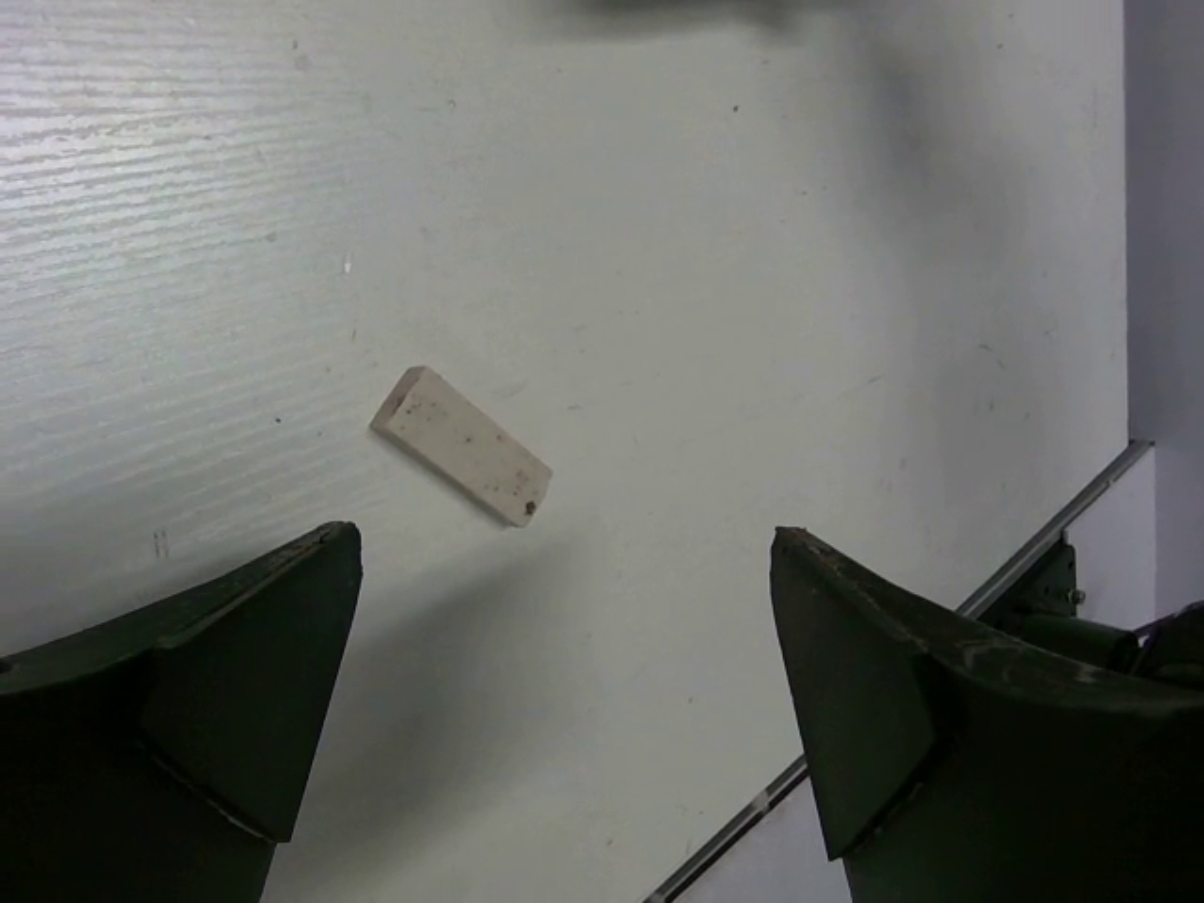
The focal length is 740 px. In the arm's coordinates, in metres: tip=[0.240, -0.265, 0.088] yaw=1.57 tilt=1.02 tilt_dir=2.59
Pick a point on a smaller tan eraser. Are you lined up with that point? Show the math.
Smaller tan eraser: pixel (424, 414)
Where the gripper would land if lowered straight down: (396, 502)
Error right in the image ~ 0.004 m
Error up in the image ~ 0.025 m
Image right, in the arm's axes = (cos(yaw), sin(yaw)) = (cos(1.57), sin(1.57)) = (0.001, 1.000)
Image up, in the arm's axes = (-sin(yaw), cos(yaw)) = (-1.000, 0.001)
Move = error right * image right + error up * image up = 0.004 * (0.001, 1.000) + 0.025 * (-1.000, 0.001) = (-0.025, 0.004) m
New position = tip + move = (0.240, -0.265) + (-0.025, 0.004) = (0.215, -0.261) m
Length of the move = sqrt((-0.025)**2 + 0.004**2) = 0.025 m
Lined up (within 0.02 m)? 0.025 >= 0.02, so no
